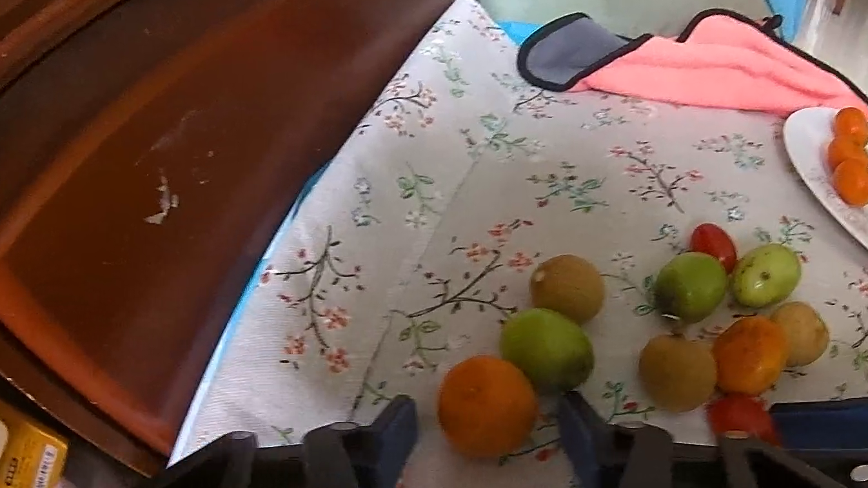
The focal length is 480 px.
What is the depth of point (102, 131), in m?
0.097
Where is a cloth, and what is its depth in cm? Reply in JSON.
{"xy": [724, 62], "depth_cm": 30.4}
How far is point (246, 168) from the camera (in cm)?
16.7
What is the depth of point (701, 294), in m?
0.179
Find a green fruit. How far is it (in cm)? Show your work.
Location: (542, 342)
Opposite edges: (512, 316), (584, 380)
Size in pixels = √((584 − 512)² + (380 − 316)²) = 96 px
Real size ≈ 3.4 cm
Distance from the camera = focal length × real size / size in pixels = 480 × 3.4 / 96 = 17.0 cm
